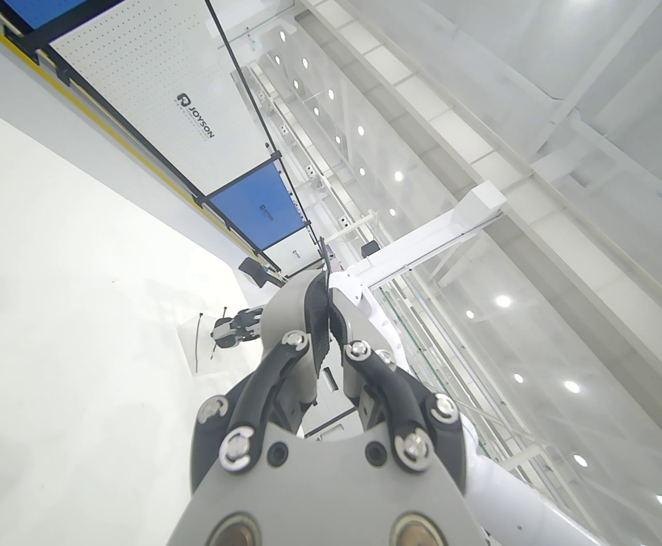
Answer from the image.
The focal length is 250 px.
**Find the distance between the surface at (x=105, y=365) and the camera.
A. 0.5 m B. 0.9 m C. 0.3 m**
C. 0.3 m

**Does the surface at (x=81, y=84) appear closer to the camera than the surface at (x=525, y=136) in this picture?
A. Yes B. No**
A. Yes

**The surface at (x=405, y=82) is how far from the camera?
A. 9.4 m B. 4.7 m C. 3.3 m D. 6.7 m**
C. 3.3 m

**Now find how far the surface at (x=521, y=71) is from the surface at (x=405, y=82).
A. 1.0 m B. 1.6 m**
B. 1.6 m

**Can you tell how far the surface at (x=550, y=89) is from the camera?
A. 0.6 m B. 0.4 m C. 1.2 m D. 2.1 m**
D. 2.1 m

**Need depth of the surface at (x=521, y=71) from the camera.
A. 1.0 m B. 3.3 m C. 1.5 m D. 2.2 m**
D. 2.2 m

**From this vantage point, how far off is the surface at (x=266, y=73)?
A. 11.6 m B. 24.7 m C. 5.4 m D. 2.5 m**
C. 5.4 m

